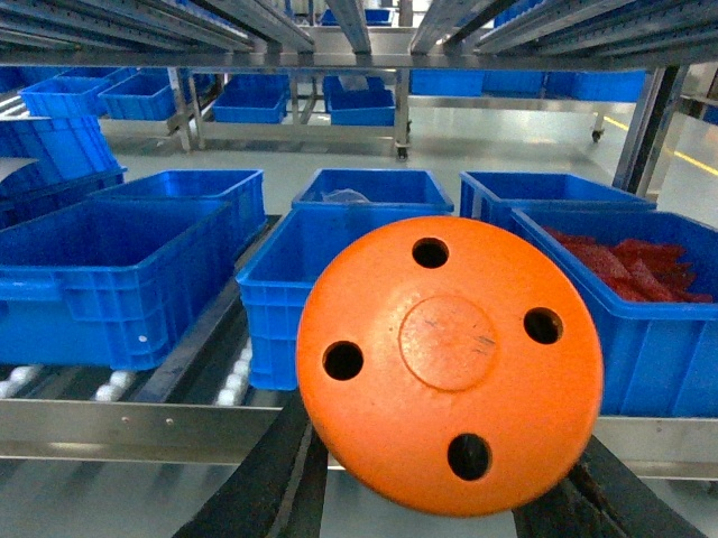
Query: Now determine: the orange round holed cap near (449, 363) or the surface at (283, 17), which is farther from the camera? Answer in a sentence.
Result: Of the orange round holed cap near (449, 363) and the surface at (283, 17), the one with the larger depth is the surface at (283, 17).
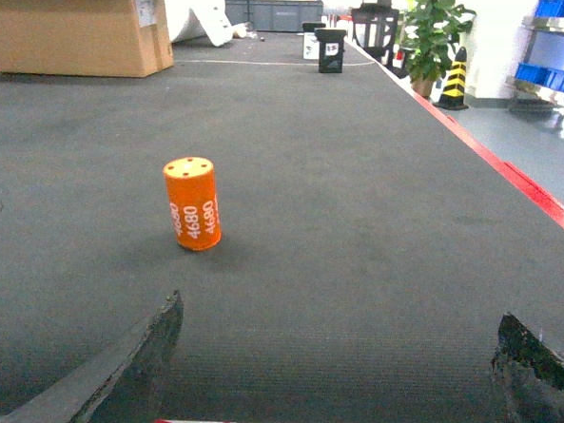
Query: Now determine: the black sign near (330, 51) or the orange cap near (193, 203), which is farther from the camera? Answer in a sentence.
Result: Of the black sign near (330, 51) and the orange cap near (193, 203), the one with the larger depth is the black sign.
